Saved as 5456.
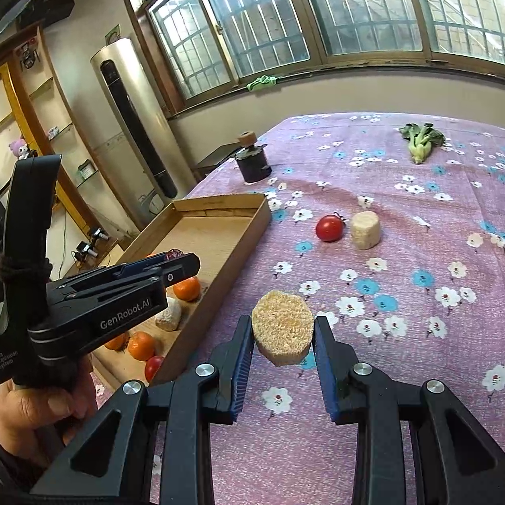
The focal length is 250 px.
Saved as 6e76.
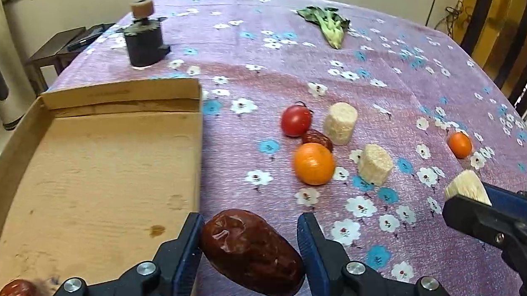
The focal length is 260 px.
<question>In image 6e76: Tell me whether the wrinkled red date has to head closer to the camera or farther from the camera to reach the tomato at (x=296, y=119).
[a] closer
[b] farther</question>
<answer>[b] farther</answer>
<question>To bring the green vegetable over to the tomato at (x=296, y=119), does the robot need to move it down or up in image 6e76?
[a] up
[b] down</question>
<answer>[b] down</answer>
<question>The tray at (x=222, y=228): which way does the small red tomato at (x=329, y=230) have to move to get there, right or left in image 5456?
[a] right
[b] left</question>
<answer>[b] left</answer>
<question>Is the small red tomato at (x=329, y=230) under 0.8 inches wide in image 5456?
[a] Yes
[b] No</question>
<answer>[b] No</answer>
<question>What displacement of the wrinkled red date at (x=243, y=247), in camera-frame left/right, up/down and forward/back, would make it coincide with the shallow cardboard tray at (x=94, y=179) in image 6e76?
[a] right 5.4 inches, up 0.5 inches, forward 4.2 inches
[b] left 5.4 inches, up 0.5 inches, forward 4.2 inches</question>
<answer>[b] left 5.4 inches, up 0.5 inches, forward 4.2 inches</answer>
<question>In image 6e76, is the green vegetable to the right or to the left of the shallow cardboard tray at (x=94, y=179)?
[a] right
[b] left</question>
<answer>[a] right</answer>
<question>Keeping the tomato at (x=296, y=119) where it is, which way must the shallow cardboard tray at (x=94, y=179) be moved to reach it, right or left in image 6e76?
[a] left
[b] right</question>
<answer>[b] right</answer>
